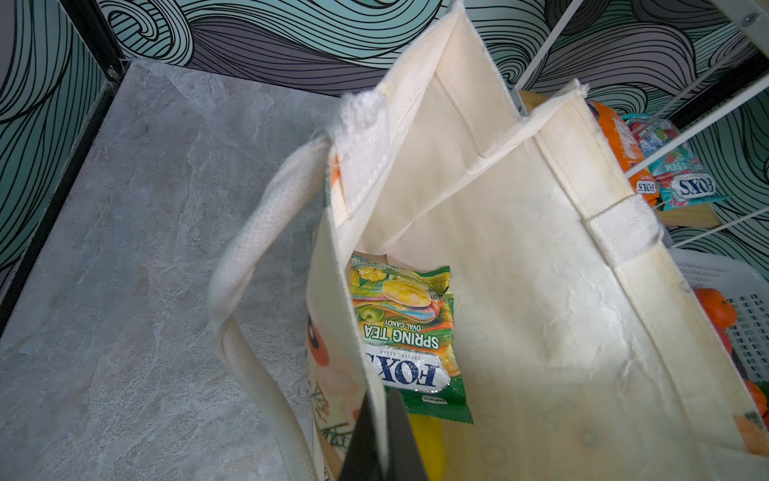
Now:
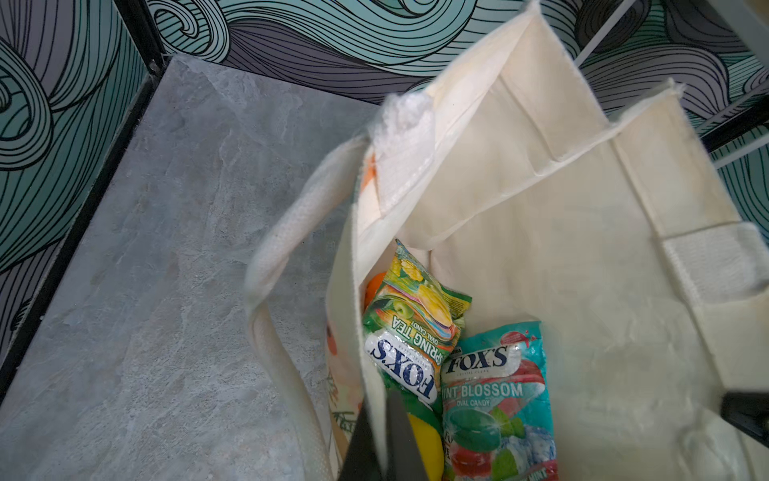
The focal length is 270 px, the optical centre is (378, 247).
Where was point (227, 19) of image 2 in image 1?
[188, 19]
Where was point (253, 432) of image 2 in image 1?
[239, 450]
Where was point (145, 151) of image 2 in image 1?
[105, 161]
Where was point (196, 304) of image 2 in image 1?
[169, 319]
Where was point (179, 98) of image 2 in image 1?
[141, 104]
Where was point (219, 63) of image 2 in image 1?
[183, 65]
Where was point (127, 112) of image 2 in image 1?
[86, 122]
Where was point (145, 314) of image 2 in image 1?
[113, 335]
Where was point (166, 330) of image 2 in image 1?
[137, 350]
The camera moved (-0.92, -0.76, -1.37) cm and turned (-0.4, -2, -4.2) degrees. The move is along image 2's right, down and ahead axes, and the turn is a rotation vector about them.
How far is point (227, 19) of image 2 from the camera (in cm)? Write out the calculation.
Match in image 1: (188, 19)
Lens distortion: small, but non-square pixels can throw off triangulation
Depth ~ 45.1 cm
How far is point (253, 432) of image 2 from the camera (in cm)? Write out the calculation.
Match in image 1: (239, 450)
Lens distortion: small, but non-square pixels can throw off triangulation
Depth ~ 29.6 cm
